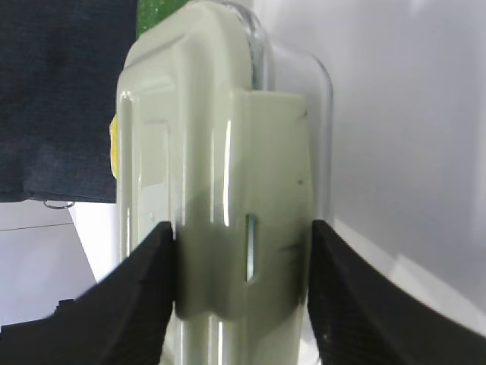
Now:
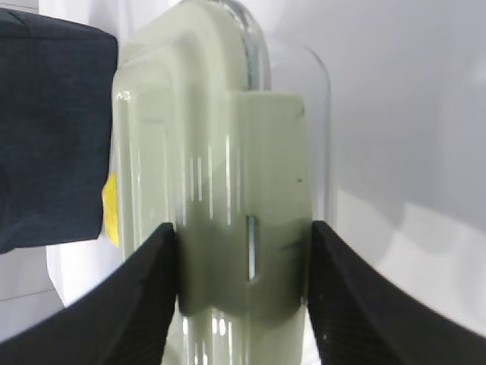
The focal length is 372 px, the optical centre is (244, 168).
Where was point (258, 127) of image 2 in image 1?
moved
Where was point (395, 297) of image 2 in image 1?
on the gripper
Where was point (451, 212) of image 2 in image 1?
out of view
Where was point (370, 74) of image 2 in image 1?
out of view
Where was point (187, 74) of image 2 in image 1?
moved
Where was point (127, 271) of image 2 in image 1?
on the gripper
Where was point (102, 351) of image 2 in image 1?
on the gripper
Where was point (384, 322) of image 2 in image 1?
on the gripper
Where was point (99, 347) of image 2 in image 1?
on the gripper
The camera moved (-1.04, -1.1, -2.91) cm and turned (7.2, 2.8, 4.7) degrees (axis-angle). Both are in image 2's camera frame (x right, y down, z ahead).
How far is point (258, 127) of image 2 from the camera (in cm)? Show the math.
In image 1: it moved, so can't triangulate
Depth ≈ 9.2 cm
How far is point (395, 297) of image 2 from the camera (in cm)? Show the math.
In image 1: it moves with the camera, so can't triangulate
Depth ≈ 7.7 cm
